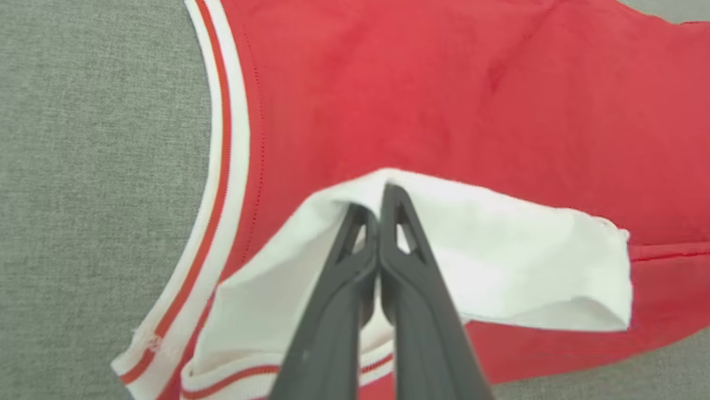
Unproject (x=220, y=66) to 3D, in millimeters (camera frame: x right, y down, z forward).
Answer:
(-56, -56, 175)

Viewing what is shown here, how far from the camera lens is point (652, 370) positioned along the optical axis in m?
0.216

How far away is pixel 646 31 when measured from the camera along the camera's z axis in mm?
295

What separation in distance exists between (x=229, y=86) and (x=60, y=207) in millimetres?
74

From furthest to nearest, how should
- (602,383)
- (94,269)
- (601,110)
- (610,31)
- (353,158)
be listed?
1. (610,31)
2. (601,110)
3. (602,383)
4. (353,158)
5. (94,269)

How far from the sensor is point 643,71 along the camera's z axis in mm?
277

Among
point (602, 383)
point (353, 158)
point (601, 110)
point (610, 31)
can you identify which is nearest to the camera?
point (353, 158)

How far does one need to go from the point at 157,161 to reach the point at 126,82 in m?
0.035

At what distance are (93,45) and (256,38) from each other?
63mm

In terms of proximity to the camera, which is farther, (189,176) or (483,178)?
(483,178)

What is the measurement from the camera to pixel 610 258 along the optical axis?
0.432 feet

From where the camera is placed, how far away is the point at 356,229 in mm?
88

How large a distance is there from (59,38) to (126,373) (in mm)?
127

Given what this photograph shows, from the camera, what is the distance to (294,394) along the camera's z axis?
60mm

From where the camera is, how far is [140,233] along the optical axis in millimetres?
153

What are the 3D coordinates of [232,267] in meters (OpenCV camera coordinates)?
(-0.044, 0.024, 0.157)

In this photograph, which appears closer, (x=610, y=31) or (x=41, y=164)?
(x=41, y=164)

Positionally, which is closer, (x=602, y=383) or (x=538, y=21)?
(x=602, y=383)

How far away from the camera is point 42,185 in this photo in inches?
5.80

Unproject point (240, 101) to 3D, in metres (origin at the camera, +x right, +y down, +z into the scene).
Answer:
(-0.047, -0.040, 0.172)

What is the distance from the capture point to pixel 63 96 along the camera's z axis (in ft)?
0.513

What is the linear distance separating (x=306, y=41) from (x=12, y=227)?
12.9 cm

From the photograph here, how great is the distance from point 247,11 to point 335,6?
42mm
